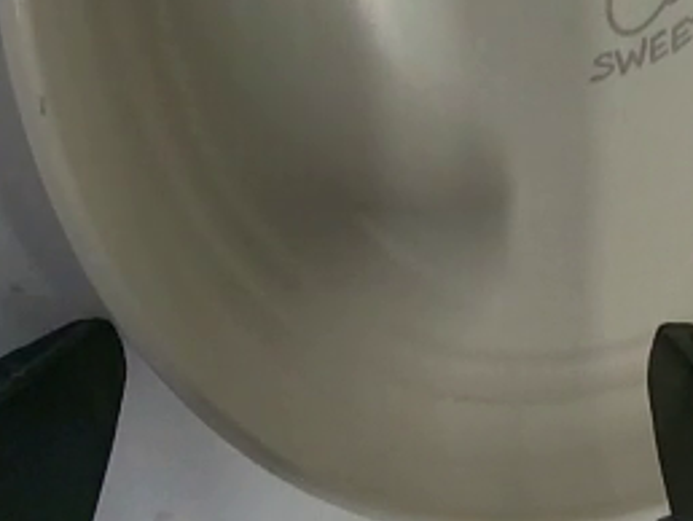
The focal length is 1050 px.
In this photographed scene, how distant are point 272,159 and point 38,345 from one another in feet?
0.132

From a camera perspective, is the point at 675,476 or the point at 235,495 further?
the point at 235,495

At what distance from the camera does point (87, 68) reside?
12.4cm

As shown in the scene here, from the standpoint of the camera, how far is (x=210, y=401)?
13.7 centimetres

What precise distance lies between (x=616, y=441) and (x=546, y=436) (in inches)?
0.53

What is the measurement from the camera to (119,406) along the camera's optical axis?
0.519 ft

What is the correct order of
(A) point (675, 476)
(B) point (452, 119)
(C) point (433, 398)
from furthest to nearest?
(C) point (433, 398)
(B) point (452, 119)
(A) point (675, 476)

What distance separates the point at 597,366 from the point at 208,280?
8.6cm

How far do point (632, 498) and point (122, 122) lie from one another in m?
0.110

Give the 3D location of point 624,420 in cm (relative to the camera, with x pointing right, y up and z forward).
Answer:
(5.3, -3.0, 19.7)

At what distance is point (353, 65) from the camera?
149 millimetres

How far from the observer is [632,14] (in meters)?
0.165

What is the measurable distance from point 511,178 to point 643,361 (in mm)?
55

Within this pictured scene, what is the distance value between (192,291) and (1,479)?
36mm

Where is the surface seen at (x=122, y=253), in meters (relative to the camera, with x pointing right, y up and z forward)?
(-0.026, 0.001, 0.123)

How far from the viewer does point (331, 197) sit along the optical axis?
0.156m

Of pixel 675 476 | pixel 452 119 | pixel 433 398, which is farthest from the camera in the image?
pixel 433 398

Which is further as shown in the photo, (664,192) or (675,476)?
(664,192)

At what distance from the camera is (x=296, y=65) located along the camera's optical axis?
145 millimetres

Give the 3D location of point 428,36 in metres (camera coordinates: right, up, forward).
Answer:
(0.012, 0.033, 0.151)

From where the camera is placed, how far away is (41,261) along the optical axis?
0.143 m

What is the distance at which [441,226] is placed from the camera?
0.168 metres
